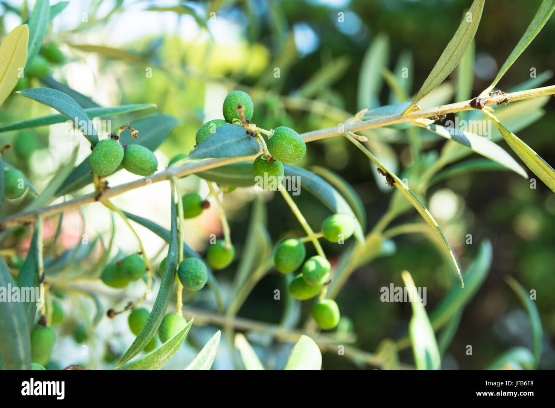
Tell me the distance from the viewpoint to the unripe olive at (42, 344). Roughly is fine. I'd estimate 24 centimeters.
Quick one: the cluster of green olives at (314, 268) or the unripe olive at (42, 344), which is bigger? The cluster of green olives wins.
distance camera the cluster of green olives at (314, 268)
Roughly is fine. I'd say 24 centimeters.
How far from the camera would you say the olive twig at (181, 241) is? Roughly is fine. Maybe 21 centimeters.
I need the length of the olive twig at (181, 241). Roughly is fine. Looks like 5 centimeters.
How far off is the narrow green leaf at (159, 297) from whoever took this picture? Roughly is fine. I'd estimate 19 centimeters.
